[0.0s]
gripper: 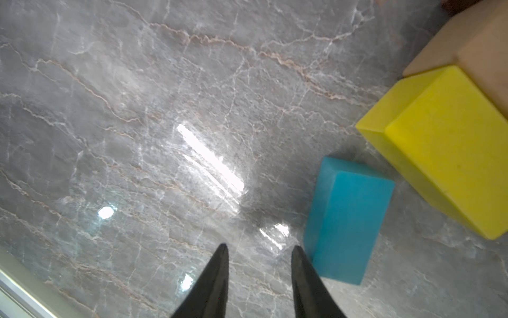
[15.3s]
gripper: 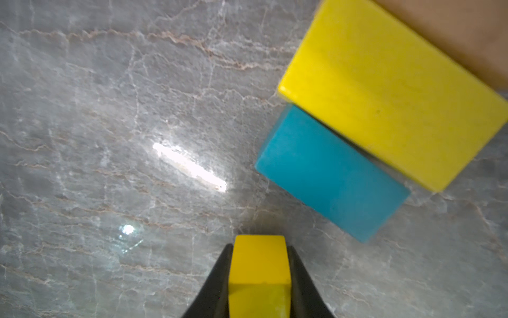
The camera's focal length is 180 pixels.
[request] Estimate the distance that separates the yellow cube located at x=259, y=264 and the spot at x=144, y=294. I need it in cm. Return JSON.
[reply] {"result_cm": 9.3}
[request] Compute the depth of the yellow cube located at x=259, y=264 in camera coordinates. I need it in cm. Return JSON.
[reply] {"result_cm": 7.9}
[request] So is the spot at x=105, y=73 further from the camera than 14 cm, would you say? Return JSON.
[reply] {"result": false}
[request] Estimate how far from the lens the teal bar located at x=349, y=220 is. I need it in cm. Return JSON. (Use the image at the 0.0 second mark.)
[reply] {"result_cm": 8.0}
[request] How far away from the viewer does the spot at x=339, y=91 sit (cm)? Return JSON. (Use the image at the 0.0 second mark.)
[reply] {"result_cm": 9.4}
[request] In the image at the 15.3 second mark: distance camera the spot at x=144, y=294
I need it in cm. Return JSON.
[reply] {"result_cm": 11.7}
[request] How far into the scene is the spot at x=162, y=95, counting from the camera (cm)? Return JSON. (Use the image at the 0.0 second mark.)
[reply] {"result_cm": 10.6}
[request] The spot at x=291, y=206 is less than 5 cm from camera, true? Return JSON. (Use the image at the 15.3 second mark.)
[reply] {"result": false}
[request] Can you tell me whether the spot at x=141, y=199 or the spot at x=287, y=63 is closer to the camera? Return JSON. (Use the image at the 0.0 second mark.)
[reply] {"result": "spot at x=287, y=63"}
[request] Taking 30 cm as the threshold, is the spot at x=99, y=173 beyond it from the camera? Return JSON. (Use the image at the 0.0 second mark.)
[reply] {"result": false}
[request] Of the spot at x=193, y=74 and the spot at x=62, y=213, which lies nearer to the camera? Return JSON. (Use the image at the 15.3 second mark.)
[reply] {"result": "spot at x=193, y=74"}
